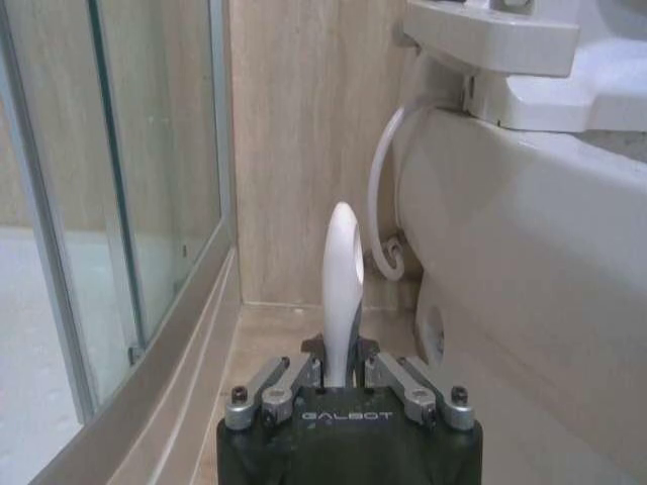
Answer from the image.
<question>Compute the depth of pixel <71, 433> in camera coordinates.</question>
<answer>About 31.8 cm.</answer>
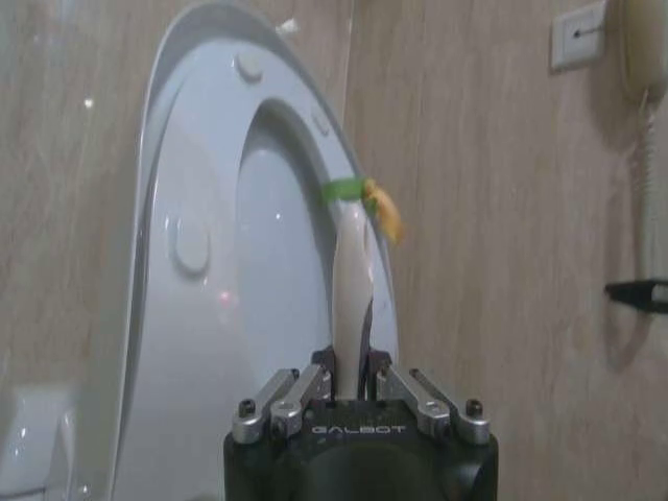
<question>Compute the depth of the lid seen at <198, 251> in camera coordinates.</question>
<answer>About 26.8 cm.</answer>
